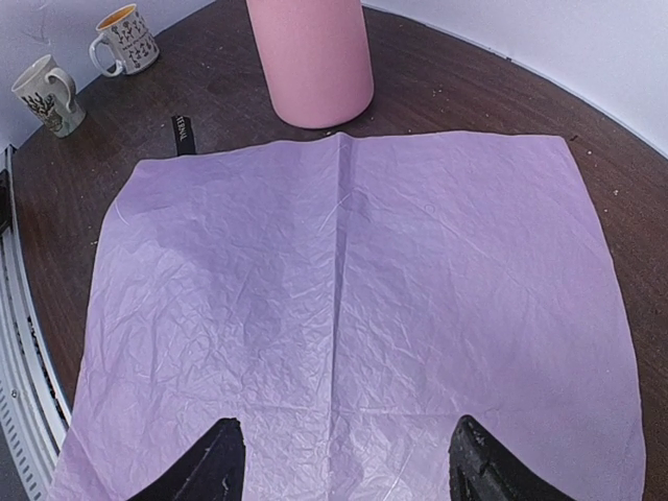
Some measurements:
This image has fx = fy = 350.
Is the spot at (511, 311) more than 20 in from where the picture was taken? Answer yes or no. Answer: No.
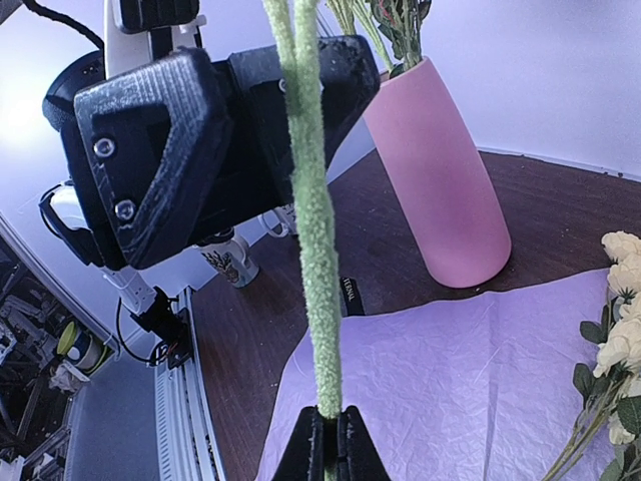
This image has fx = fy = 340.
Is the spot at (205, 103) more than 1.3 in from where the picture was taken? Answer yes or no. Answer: Yes.
